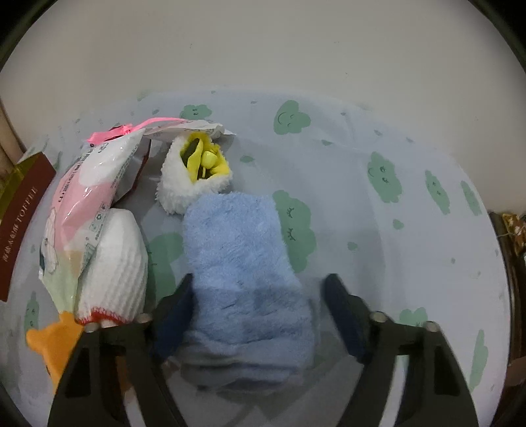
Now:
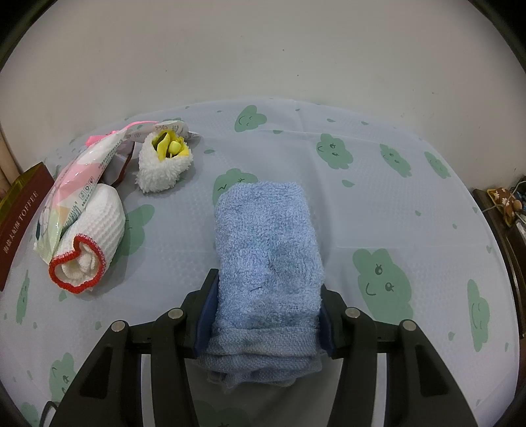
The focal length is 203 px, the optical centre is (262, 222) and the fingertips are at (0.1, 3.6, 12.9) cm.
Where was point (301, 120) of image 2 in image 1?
[350, 129]
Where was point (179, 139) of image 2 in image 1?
[215, 149]
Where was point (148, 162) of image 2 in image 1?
[176, 184]
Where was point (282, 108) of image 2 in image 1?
[327, 108]
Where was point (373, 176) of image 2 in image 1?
[420, 214]
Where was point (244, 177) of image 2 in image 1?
[293, 206]
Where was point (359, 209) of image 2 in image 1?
[408, 257]
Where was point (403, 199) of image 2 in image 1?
[443, 243]
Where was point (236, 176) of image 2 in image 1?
[285, 203]
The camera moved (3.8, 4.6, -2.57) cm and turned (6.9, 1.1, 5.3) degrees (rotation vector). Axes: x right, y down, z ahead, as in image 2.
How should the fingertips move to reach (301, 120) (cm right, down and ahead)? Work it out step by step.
Match in image 1: (350, 129)
Lens distortion: too large to triangulate
Estimated depth ≈ 25.7 cm
Right of the camera ≈ 5.5 cm
Down from the camera ≈ -14.4 cm
From the fingertips = (right, down, depth) - fingertips = (5.5, -14.4, 25.7) - (0.1, 3.6, 12.9) = (5.4, -18.0, 12.8) cm
Between the fingers? no
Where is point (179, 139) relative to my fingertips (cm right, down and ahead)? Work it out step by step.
Match in image 1: (215, 149)
Lens distortion: too large to triangulate
Estimated depth ≈ 17.4 cm
Right of the camera ≈ -8.1 cm
Down from the camera ≈ -8.0 cm
From the fingertips = (right, down, depth) - fingertips = (-8.1, -8.0, 17.4) - (0.1, 3.6, 12.9) = (-8.2, -11.6, 4.5) cm
Between the fingers? no
